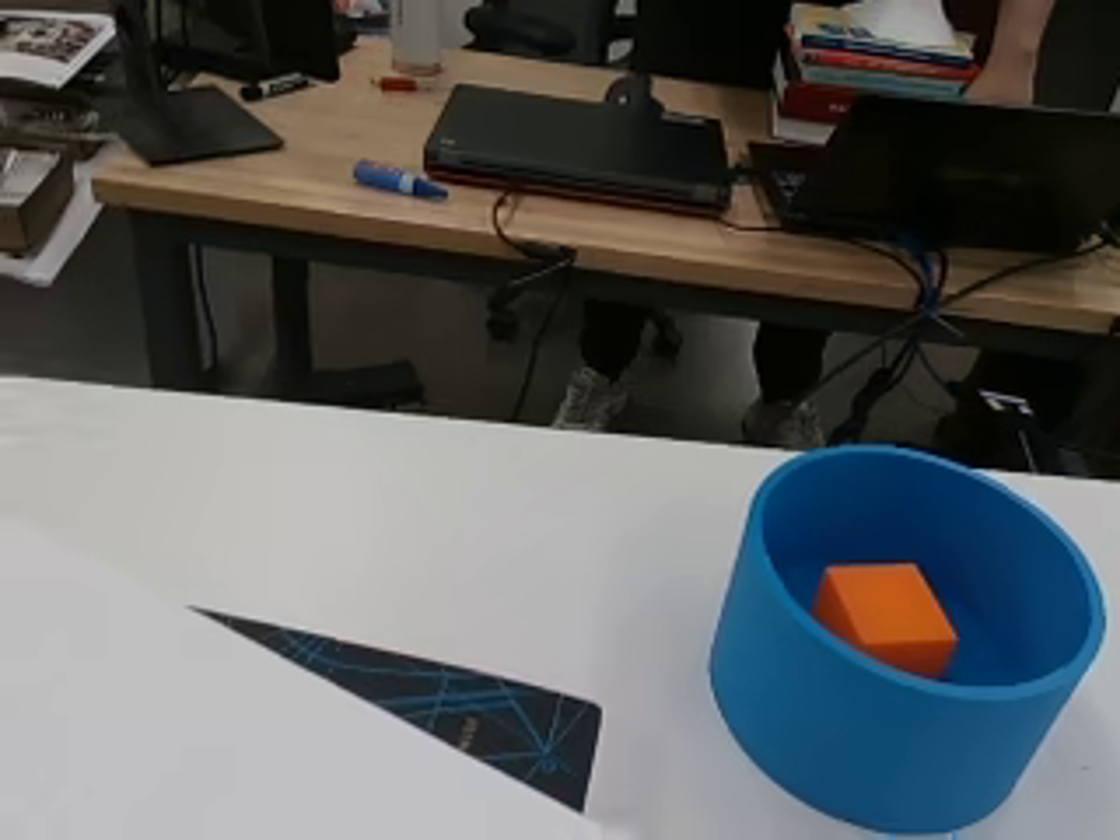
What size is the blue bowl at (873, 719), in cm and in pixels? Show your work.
Actual span: about 19.0 cm
Edge pixels: (812, 802), (975, 476)
Span in the image = sqrt((975 - 812)^2 + (802 - 476)^2) = 364 px
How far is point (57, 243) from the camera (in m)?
1.471
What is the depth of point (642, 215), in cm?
124.9
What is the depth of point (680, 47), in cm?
164.6
